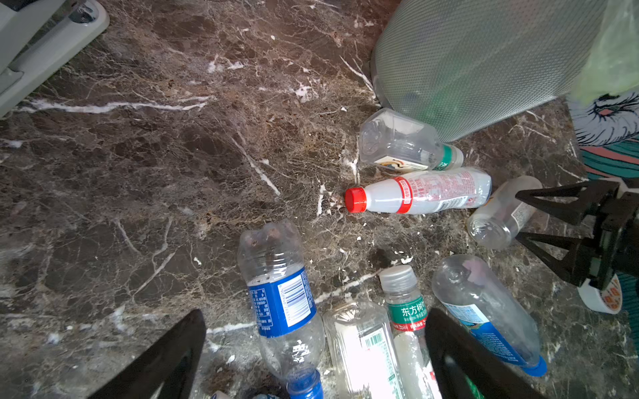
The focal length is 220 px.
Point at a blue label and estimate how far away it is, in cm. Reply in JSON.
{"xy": [285, 308], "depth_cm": 19.2}
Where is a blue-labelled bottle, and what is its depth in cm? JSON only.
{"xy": [269, 251], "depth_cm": 19.4}
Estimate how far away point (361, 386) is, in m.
0.20
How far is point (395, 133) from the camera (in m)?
0.27
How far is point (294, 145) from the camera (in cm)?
29.2
